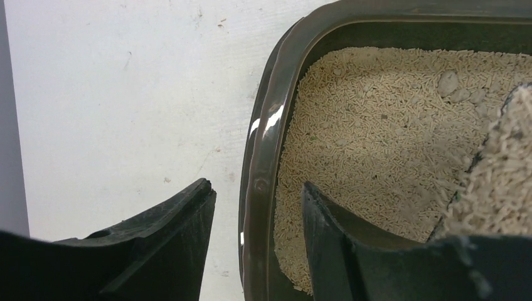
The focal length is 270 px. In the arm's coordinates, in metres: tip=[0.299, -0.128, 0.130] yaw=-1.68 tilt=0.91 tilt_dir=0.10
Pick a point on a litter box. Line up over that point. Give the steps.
Litter box: at (479, 25)
Where the gripper would land: (257, 183)
Error right in the picture ≈ 0.121 m
Error up in the picture ≈ 0.091 m
Picture right, in the arm's axes = (cos(yaw), sin(yaw)) = (cos(-1.68), sin(-1.68)) = (-0.109, -0.994)
Picture up, in the arm's axes = (-sin(yaw), cos(yaw)) = (0.994, -0.109)
Move = error right × picture right + error up × picture up = 0.121 × (-0.109, -0.994) + 0.091 × (0.994, -0.109) = (0.077, -0.130) m
Goal = tip + move = (0.299, -0.128) + (0.077, -0.130) = (0.376, -0.258) m
Length of the move = √(0.077² + (-0.130)²) = 0.151 m
Lined up before the move (within 0.02 m)? 0.151 ≥ 0.02, so no
